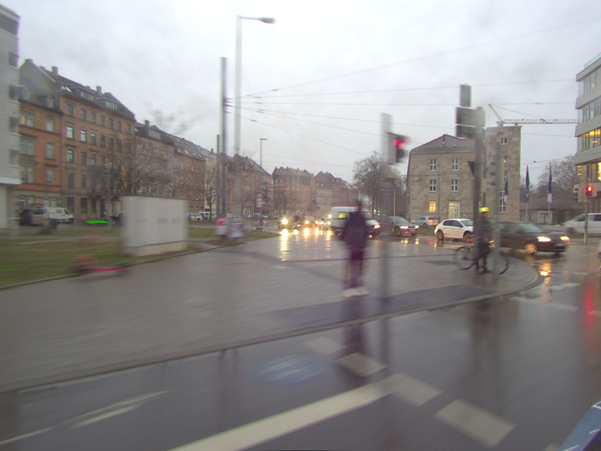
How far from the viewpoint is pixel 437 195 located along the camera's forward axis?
2567 inches

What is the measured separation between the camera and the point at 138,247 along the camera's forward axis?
37.5 feet

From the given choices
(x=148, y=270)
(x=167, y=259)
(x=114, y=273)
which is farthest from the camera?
(x=167, y=259)

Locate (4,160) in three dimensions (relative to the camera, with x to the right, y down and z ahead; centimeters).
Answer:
(-2578, -548, 3286)

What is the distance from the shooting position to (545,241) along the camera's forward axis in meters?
16.1

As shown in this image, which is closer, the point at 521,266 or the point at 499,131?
the point at 521,266

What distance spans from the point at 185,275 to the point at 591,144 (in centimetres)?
5670

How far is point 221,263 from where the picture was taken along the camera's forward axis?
10.7m

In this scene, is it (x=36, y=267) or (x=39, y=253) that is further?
(x=39, y=253)

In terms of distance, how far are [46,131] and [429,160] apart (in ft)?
196

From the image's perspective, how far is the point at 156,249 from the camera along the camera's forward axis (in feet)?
39.7

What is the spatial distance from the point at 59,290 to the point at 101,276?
4.28ft

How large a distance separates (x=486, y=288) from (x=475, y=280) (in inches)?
37.8

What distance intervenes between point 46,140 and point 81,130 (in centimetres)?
690

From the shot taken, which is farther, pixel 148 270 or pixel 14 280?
pixel 148 270

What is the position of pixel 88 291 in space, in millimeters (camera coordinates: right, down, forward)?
(-3782, 1131, 6727)

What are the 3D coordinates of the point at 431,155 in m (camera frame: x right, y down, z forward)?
(22.98, -11.75, 64.75)

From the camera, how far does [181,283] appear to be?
7.60 meters

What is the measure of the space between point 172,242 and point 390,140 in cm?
873

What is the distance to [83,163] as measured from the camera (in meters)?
60.1

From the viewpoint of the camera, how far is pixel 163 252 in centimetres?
1218

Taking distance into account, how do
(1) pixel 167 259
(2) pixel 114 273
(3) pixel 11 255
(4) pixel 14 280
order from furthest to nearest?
(3) pixel 11 255, (1) pixel 167 259, (2) pixel 114 273, (4) pixel 14 280

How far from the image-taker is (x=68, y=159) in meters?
57.4
